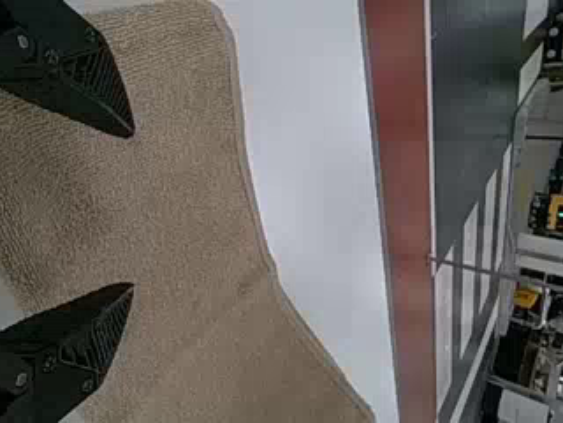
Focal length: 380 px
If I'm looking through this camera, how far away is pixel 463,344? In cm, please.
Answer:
approx. 516.1 centimeters
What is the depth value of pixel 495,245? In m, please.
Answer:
approx. 5.795 meters
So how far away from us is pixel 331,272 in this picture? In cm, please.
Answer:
approx. 45.2 centimeters
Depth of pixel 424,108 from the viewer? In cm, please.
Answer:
approx. 286.7 centimeters
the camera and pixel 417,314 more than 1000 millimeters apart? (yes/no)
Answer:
yes
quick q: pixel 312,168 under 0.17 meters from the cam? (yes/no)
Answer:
no
